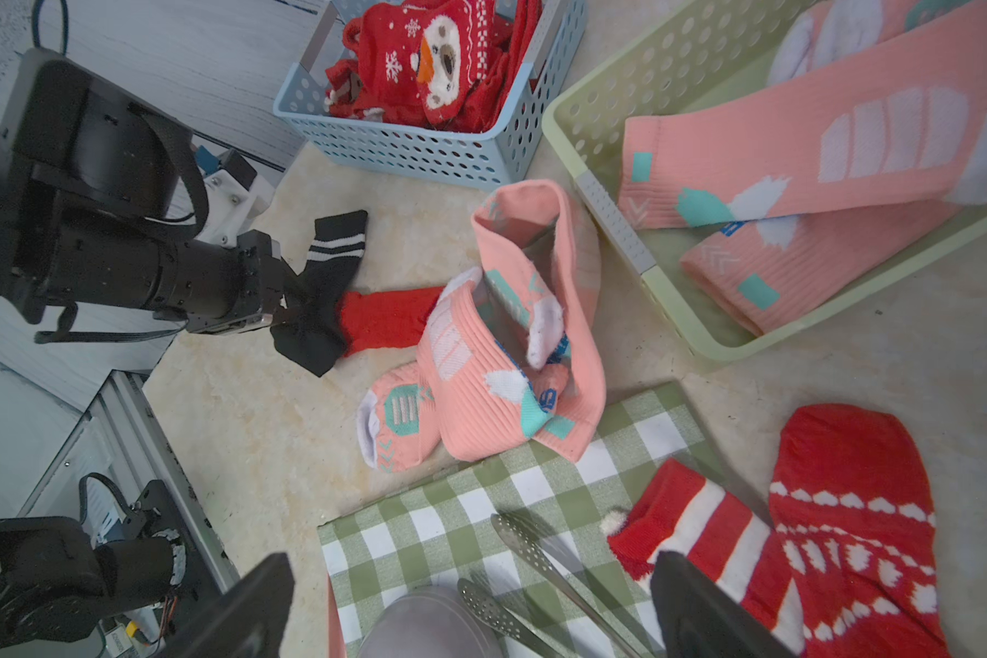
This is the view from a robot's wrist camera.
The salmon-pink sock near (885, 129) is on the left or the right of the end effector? Right.
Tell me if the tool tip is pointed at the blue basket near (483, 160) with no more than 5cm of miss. No.
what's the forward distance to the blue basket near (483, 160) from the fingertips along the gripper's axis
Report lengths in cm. Approximately 28.7cm.
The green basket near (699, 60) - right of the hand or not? Yes.
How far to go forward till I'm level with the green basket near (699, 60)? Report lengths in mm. Approximately 277mm.
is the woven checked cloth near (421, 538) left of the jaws Yes.
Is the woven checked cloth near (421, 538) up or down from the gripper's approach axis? Down.
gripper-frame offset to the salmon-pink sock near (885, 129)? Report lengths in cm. Right 23.1cm / up 9.9cm / forward 17.9cm.
